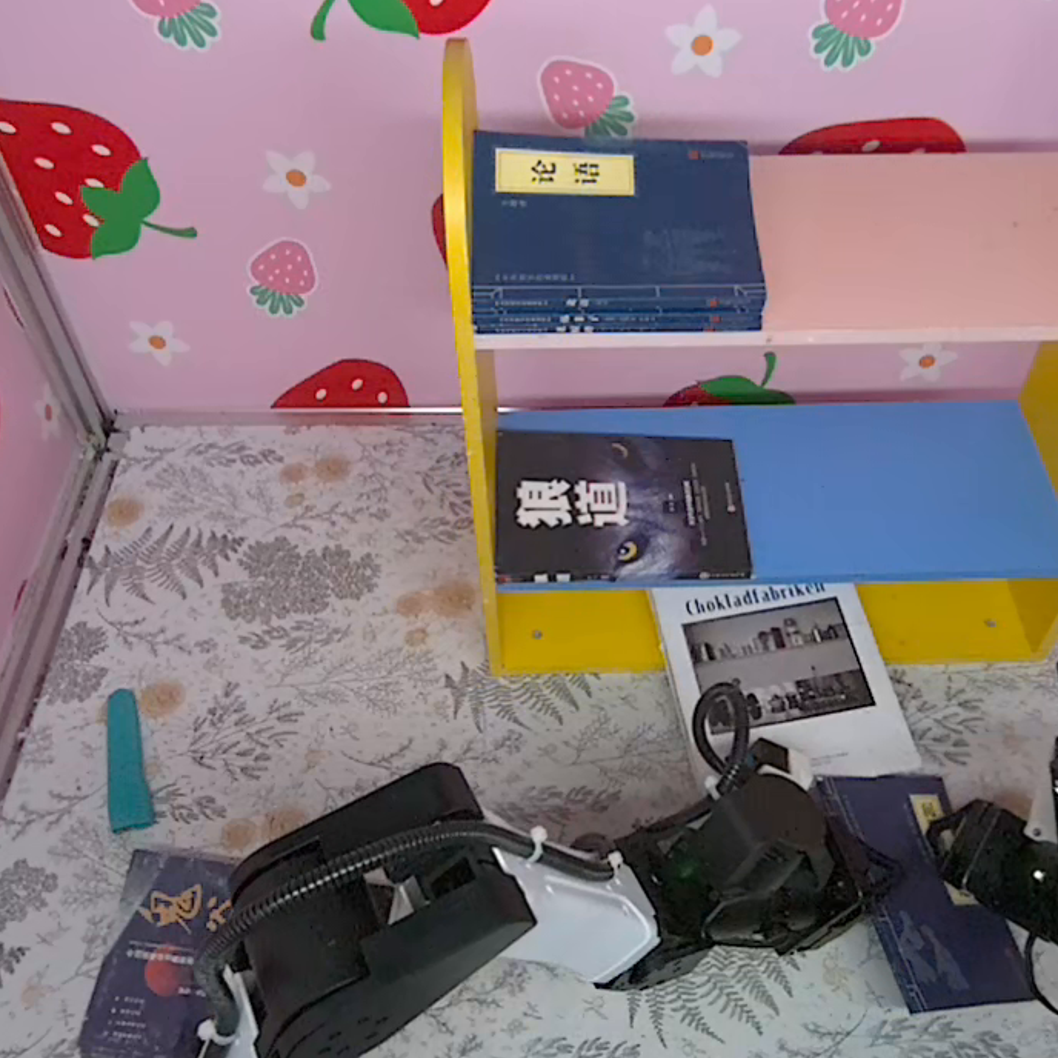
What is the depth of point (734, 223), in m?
0.74
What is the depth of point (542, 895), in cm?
56.0
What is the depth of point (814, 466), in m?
1.00
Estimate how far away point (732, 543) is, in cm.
94.4
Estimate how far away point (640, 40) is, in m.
0.96
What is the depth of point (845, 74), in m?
0.98
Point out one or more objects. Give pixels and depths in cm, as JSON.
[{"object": "black wolf cover book", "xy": [575, 506], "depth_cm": 95.4}]
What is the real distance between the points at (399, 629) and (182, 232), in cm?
44.6
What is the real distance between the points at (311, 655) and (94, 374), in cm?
44.0
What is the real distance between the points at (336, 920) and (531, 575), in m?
0.44
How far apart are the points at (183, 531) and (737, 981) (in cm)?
68.5
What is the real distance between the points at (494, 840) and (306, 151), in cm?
73.3
